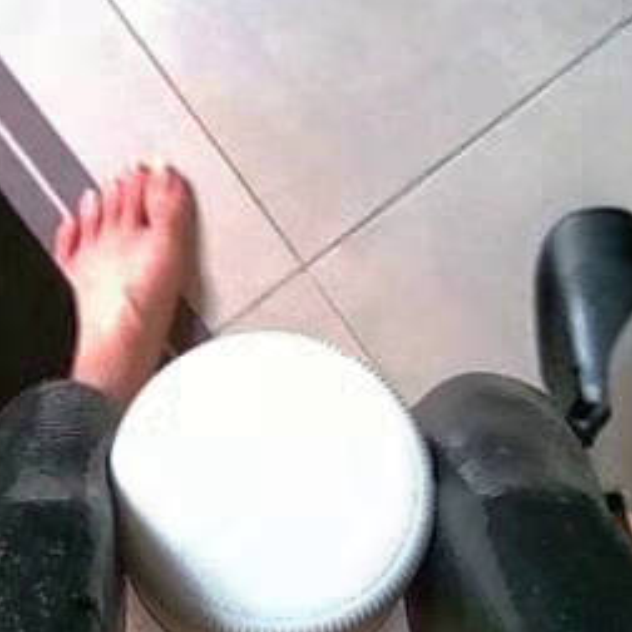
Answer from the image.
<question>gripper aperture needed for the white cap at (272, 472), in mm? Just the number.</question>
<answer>28</answer>
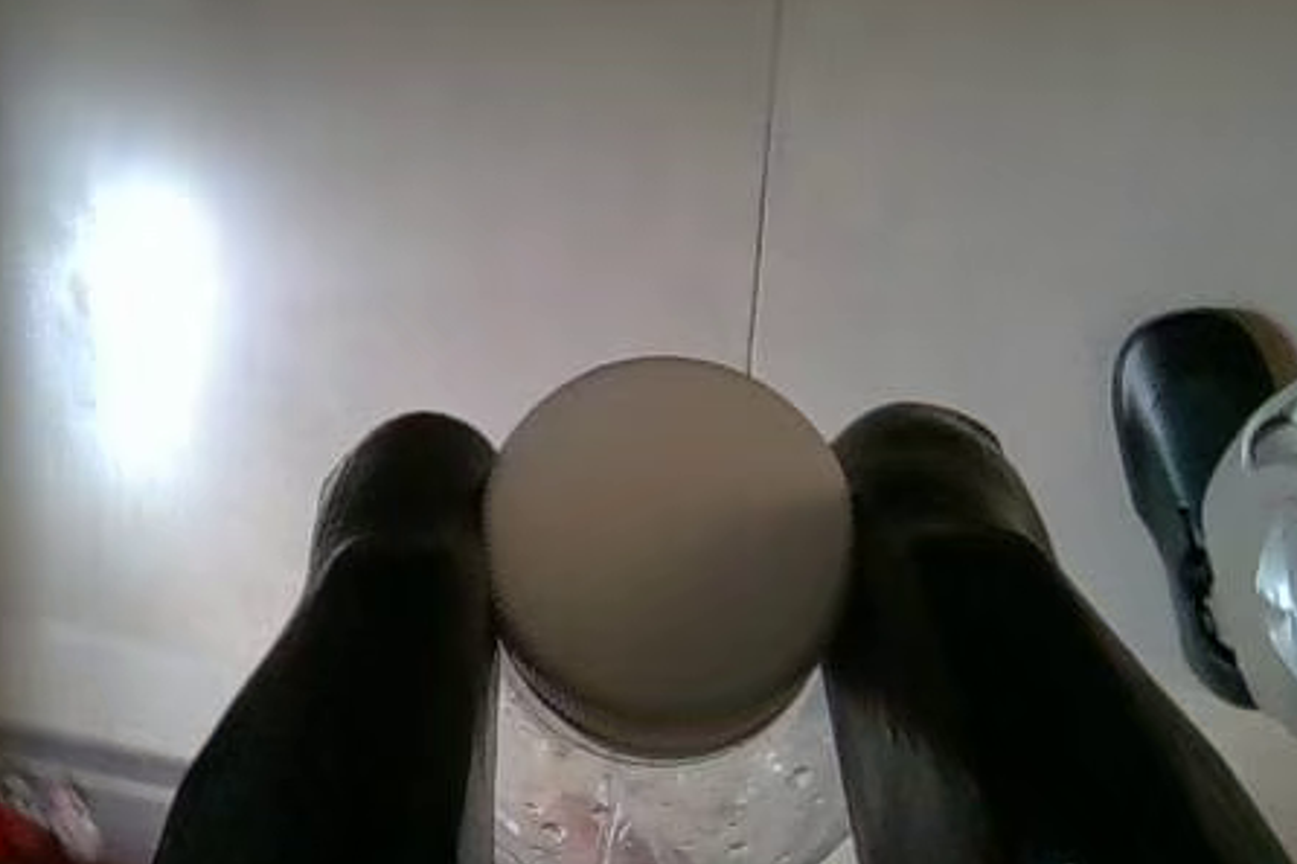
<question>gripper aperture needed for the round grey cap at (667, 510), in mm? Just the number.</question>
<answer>25</answer>
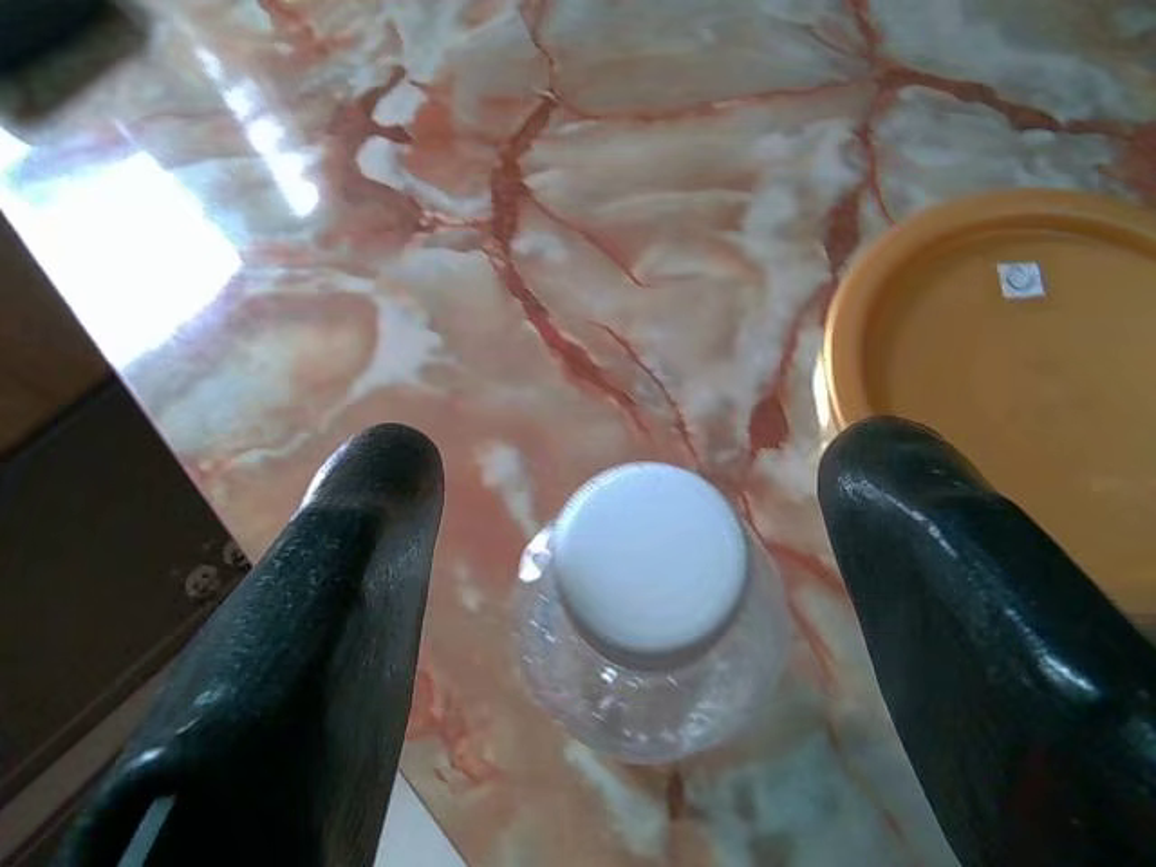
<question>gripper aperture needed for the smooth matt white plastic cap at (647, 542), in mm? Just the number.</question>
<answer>28</answer>
